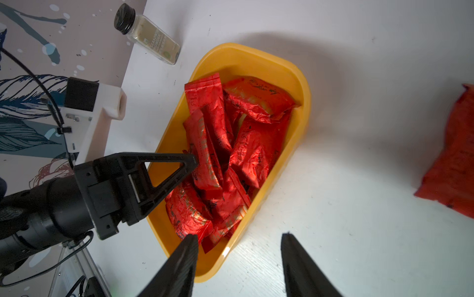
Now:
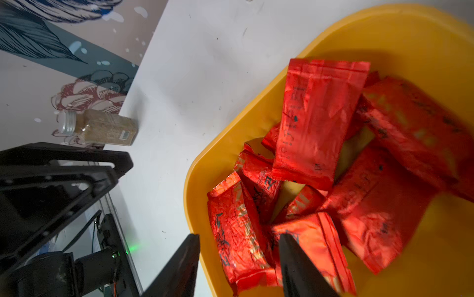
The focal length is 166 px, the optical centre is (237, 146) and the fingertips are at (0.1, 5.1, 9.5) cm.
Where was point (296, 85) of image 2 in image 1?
[191, 97]
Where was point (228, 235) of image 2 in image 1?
[178, 215]
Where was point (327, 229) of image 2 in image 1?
[234, 178]
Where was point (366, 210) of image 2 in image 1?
[249, 154]
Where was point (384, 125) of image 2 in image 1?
[236, 101]
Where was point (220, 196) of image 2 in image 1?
[171, 194]
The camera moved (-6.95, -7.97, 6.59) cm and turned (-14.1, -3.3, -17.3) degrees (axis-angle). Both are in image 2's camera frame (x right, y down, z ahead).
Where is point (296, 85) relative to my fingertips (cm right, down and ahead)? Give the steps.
Match in image 1: (191, 97)
Lens distortion: small
Without the rotation = (191, 97) rotated by (14.1, 3.3, 17.3) degrees = (221, 38)
Disparity in x = 221 - 296 = -75 px
Pixels from centre = 221 - 237 = -16 px
Depth = (focal length * move right - pixels from centre * move ahead) / disparity = (166 * (-6.95) - (-16) * 6.59) / (-75) = (-1153.7 - (-105.44)) / (-75) = -1048.26 / (-75) = 14.0 cm
Right of the camera ≈ 4.9 cm
Down from the camera ≈ -4.8 cm
Offset = (right, down, depth) - fingertips = (4.9, -4.8, 14.0) - (0.1, 5.1, 9.5) = (4.8, -9.9, 4.5) cm
Between the fingers? no
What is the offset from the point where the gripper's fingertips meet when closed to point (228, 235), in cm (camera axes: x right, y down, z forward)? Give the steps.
Match in image 1: (178, 215)
Lens distortion: small
Without the rotation = (178, 215) rotated by (14.1, 3.3, 17.3) degrees = (181, 153)
Disparity in y = 153 - 235 = -82 px
Pixels from centre = 153 - 146 = 7 px
Depth = (focal length * move down - pixels from centre * move ahead) / disparity = (166 * (-7.97) - 7 * 6.59) / (-82) = (-1323.02 - 46.13) / (-82) = -1369.15 / (-82) = 16.7 cm
Right of the camera ≈ -0.9 cm
Down from the camera ≈ 8.3 cm
Offset = (right, down, depth) - fingertips = (-0.9, 8.3, 16.7) - (0.1, 5.1, 9.5) = (-1.0, 3.2, 7.2) cm
Between the fingers? no
